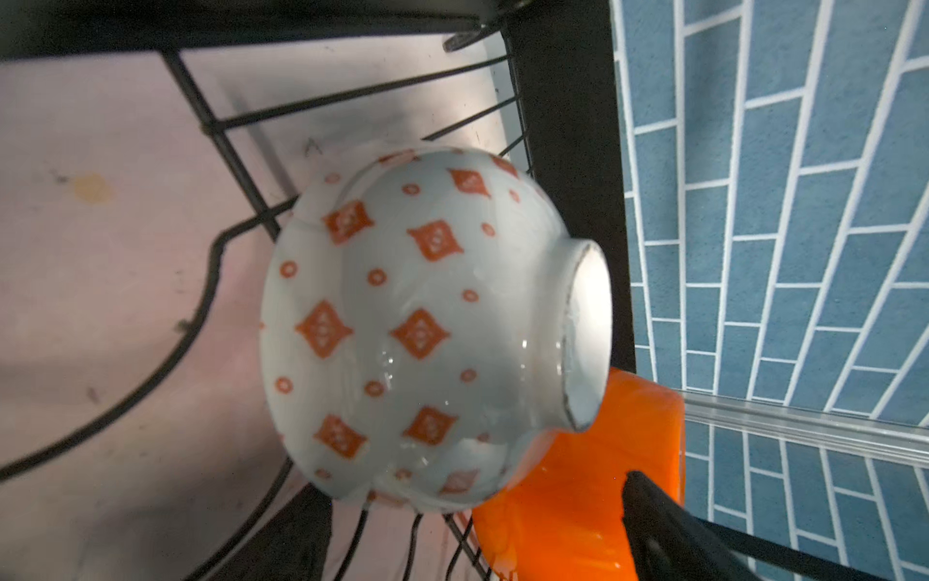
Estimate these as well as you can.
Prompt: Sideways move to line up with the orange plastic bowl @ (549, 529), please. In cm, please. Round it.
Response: Right 3 centimetres.

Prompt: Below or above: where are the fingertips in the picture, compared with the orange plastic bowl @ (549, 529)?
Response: Above.

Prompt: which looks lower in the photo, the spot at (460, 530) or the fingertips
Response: The spot at (460, 530).

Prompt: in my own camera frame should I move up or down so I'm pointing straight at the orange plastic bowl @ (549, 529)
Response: Down.

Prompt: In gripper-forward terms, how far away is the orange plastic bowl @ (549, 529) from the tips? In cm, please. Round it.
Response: 2 centimetres.

